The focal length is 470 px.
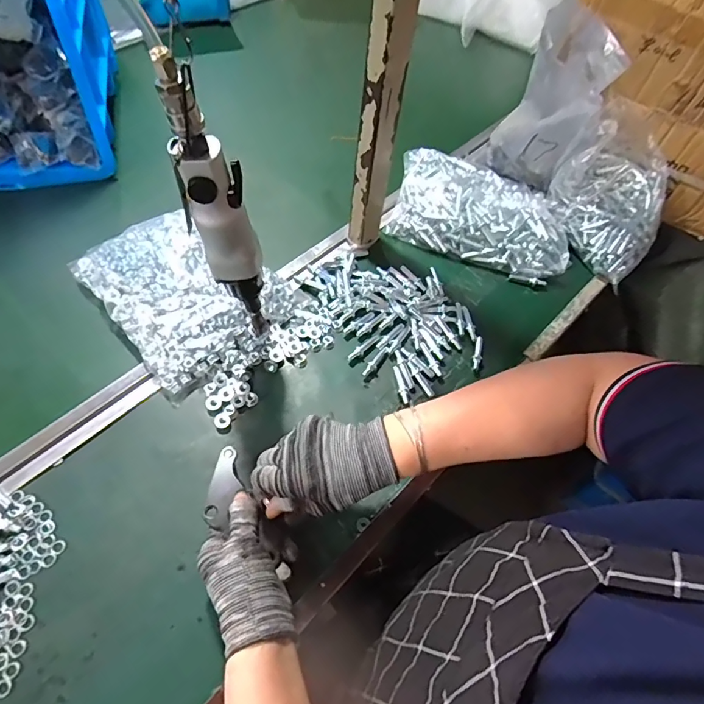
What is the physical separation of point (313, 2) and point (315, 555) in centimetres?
127.5

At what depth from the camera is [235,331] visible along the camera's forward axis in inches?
21.69

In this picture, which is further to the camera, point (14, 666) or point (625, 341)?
point (625, 341)

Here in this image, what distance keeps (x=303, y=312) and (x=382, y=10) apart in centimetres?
31.8

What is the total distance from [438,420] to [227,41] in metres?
0.943

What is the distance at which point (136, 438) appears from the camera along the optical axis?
1.617 feet

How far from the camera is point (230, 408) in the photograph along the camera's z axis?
51.8 cm

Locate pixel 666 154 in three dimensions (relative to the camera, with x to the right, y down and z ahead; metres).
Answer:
(0.450, -0.282, 0.669)

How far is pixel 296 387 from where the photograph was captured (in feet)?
1.787

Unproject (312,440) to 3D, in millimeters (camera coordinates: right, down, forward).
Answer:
(-34, 74, 395)

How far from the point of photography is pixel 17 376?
20.45 inches

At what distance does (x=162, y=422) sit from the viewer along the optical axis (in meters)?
0.504

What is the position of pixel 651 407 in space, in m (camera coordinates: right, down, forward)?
(0.222, 0.041, 0.346)

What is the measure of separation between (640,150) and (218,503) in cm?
71.8

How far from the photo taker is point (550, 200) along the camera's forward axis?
69.9cm

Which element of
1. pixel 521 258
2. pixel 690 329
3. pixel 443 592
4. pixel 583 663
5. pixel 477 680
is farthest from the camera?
pixel 690 329

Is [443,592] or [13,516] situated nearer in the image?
[443,592]

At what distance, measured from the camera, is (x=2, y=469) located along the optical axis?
0.459 meters

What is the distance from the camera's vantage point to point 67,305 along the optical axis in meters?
0.575

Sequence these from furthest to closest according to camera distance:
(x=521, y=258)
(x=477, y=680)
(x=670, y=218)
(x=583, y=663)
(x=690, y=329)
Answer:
1. (x=690, y=329)
2. (x=670, y=218)
3. (x=521, y=258)
4. (x=477, y=680)
5. (x=583, y=663)

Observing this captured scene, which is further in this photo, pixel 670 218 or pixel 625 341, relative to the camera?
pixel 625 341

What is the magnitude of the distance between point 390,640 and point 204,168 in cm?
37.4

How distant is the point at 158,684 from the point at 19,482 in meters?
0.232
